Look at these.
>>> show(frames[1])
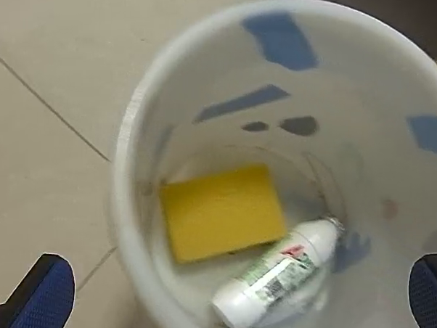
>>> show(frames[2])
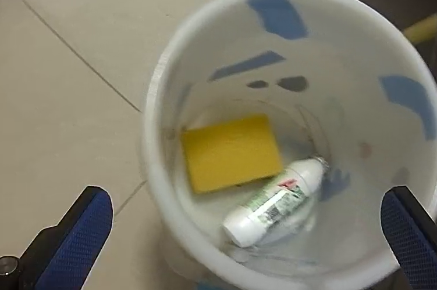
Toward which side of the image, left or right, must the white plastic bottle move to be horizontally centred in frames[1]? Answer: Left
